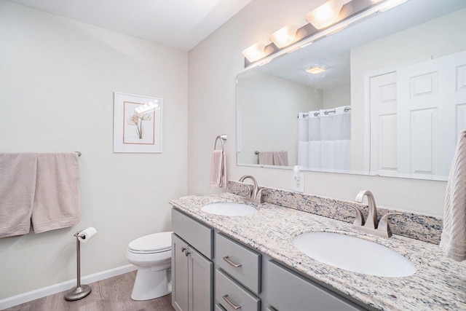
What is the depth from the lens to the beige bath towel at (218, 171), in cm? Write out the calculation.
Opposite edges: (219, 149), (218, 187)
Real span across the view ~ 34.5 cm
Span in pixels = sqrt((219 - 218)**2 + (187 - 149)**2) = 38 px
Focal length ~ 220 px
Distance = focal length * real span / span in pixels = 220 * 34.5 / 38 = 199.7 cm
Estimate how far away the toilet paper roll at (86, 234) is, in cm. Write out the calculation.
Opposite edges: (79, 240), (94, 227)
Real span across the view ~ 17.5 cm
Span in pixels = sqrt((94 - 79)**2 + (240 - 227)**2) = 20 px
Distance = focal length * real span / span in pixels = 220 * 17.5 / 20 = 192.5 cm
